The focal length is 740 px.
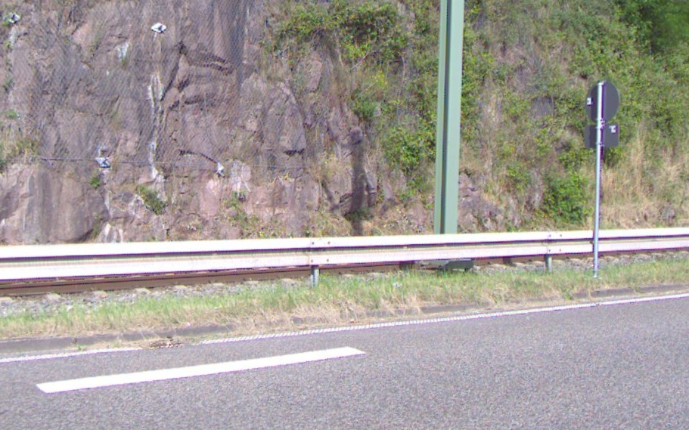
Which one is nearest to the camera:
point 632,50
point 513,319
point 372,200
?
point 513,319

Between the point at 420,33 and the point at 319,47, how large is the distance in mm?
4393

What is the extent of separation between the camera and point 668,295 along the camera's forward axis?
10242mm

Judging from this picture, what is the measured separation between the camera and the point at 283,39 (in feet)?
56.9

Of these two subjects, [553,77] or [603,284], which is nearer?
[603,284]

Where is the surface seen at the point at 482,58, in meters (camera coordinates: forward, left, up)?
(22.09, -3.85, 4.32)

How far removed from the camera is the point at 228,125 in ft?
54.2

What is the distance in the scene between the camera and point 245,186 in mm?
16691

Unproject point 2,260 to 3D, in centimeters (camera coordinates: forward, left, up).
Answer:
(268, 130, -17)

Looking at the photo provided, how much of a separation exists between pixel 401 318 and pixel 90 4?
10022 millimetres

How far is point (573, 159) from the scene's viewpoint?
2518cm

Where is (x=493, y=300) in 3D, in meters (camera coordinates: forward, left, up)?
(9.20, -1.69, -0.95)

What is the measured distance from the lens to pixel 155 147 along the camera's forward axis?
15.3 meters

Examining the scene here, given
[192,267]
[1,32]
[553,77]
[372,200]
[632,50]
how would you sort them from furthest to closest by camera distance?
[632,50]
[553,77]
[372,200]
[1,32]
[192,267]

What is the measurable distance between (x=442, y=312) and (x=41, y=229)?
590 cm

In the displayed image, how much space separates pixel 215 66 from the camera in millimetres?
16178

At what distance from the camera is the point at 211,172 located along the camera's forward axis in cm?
1626

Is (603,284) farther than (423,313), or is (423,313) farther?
(603,284)

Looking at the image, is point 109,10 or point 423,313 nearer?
point 423,313

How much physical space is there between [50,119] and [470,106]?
474 inches

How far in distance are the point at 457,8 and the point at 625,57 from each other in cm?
1840

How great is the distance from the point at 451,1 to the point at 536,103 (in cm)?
1449

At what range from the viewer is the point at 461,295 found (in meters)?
9.34
